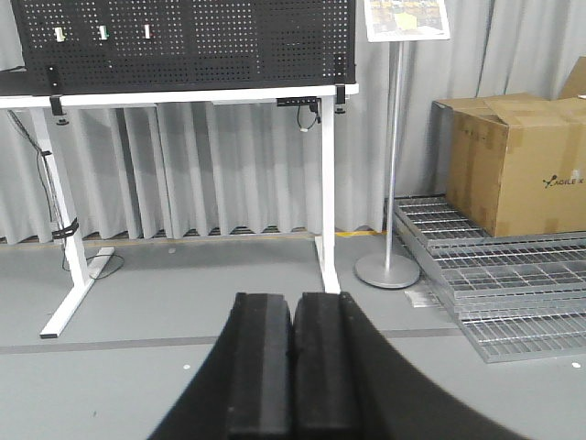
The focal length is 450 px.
Need depth of the sign stand at [386, 269] from the camera.
(A) 6.4 ft (B) 12.0 ft (C) 1.9 ft (D) 3.5 ft
A
Which is further off, pixel [393, 257] or the metal grates at [513, 284]?
(A) pixel [393, 257] (B) the metal grates at [513, 284]
A
Kindly provide the distance between the metal grates at [513, 284] and the sign stand at [386, 269].
(A) 6.4 ft (B) 12.9 ft (C) 3.2 ft (D) 1.6 ft
D
Give me the depth of pixel [191, 105].
(A) 25.2 ft (B) 13.2 ft (C) 6.9 ft
C
